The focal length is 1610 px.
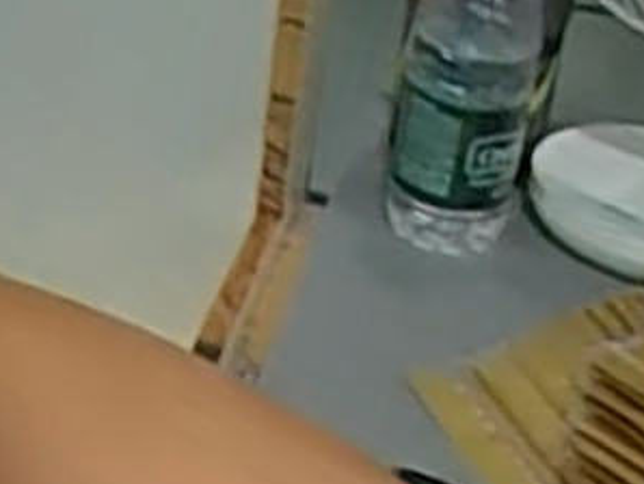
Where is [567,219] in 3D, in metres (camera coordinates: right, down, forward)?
(0.121, -0.011, 0.796)

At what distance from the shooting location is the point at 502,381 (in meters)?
0.68

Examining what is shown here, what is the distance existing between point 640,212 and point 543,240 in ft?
0.16

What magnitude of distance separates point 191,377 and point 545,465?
0.906 ft

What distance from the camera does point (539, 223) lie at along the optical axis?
801 mm

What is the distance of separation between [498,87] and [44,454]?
42.2cm

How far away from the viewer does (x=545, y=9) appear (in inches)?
30.13

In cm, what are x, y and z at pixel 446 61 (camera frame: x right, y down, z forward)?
(5.8, -8.5, 75.6)

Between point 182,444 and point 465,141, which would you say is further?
point 465,141

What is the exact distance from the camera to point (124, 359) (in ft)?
1.29

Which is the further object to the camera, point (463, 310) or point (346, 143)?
point (346, 143)

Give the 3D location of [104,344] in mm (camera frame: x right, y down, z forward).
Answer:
(-54, 25, 396)

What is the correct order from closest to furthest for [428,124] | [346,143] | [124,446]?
1. [124,446]
2. [428,124]
3. [346,143]

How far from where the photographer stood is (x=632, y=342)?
26.74 inches

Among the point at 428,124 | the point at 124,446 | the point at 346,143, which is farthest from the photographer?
the point at 346,143

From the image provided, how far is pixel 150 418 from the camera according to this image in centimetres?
38.9

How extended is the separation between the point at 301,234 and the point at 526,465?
21.9 cm

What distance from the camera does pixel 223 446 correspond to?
39.0cm

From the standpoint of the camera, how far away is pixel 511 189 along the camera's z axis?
773mm

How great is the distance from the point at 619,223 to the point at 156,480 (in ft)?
1.45

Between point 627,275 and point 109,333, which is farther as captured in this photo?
point 627,275

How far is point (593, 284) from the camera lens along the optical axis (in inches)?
29.97

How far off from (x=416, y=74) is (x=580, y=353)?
171mm
